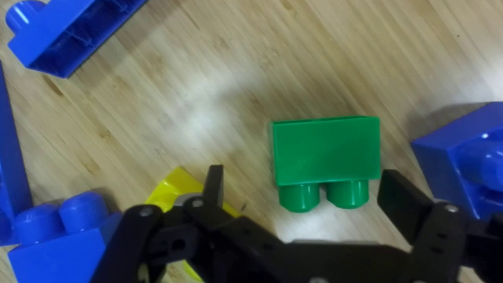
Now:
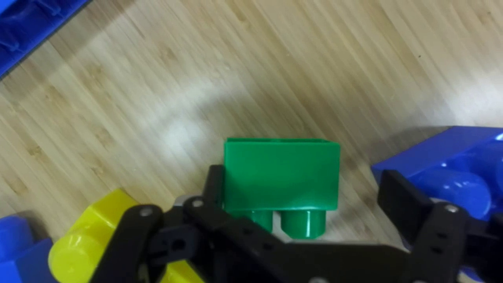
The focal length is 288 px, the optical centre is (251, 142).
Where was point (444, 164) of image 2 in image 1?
[485, 135]
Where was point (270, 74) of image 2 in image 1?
[314, 59]
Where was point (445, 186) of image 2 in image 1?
[487, 155]
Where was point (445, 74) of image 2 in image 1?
[483, 53]
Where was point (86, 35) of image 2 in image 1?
[147, 29]
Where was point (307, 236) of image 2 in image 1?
[352, 205]
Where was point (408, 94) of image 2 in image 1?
[447, 72]
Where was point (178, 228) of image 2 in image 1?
on the gripper
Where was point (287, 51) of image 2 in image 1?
[331, 36]
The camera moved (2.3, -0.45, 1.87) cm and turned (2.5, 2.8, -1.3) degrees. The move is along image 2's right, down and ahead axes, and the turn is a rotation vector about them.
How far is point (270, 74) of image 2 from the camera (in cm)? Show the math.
In image 1: (314, 59)
Lens distortion: small
Without the rotation = (314, 59) rotated by (-2.5, -2.8, 1.3) degrees = (300, 74)
Parallax in x = 300 − 270 = 30 px
Pixels from centre = 300 − 251 = 49 px
Depth = (focal length × move right − pixels from centre × move ahead) / parallax = (288 × 2.3 − 49 × 1.87) / 30 = (662.4 − 91.63) / 30 = 570.77 / 30 = 19.0 cm
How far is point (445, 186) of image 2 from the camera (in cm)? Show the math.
In image 1: (487, 155)
Lens distortion: small
Without the rotation = (487, 155) rotated by (-2.5, -2.8, 1.3) degrees = (465, 172)
Parallax in x = 465 − 445 = 20 px
Pixels from centre = 465 − 251 = 214 px
Depth = (focal length × move right − pixels from centre × move ahead) / parallax = (288 × 2.3 − 214 × 1.87) / 20 = (662.4 − 400.18) / 20 = 262.22 / 20 = 13.1 cm
